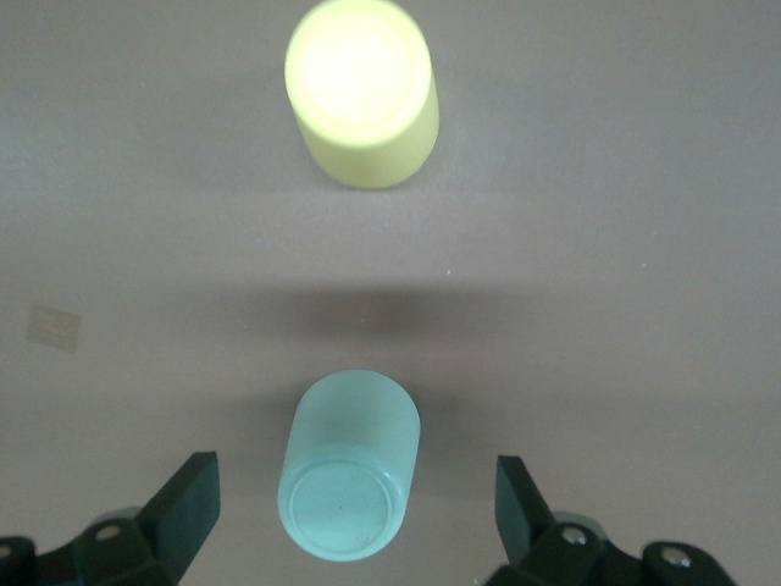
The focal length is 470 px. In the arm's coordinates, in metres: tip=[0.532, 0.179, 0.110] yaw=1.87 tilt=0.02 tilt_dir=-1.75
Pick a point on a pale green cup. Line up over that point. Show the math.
Pale green cup: at (350, 479)
Going straight down, the gripper lands at: (375, 385)
Gap right in the picture: about -0.008 m
Gap up in the picture: about -0.022 m
Picture right, in the arm's axes = (cos(yaw), sin(yaw)) = (cos(1.87), sin(1.87)) = (-0.295, 0.956)
Picture up, in the arm's axes = (-sin(yaw), cos(yaw)) = (-0.956, -0.295)
Move = gap right * picture right + gap up * picture up = -0.008 * (-0.295, 0.956) + (-0.022) * (-0.956, -0.295) = (0.023, -0.001) m
Goal = tip + move = (0.532, 0.179) + (0.023, -0.001) = (0.555, 0.178) m
Length of the move = sqrt(0.023^2 + (-0.001)^2) = 0.023 m
Lined up already (within 0.02 m)? 0.023 >= 0.02, so no
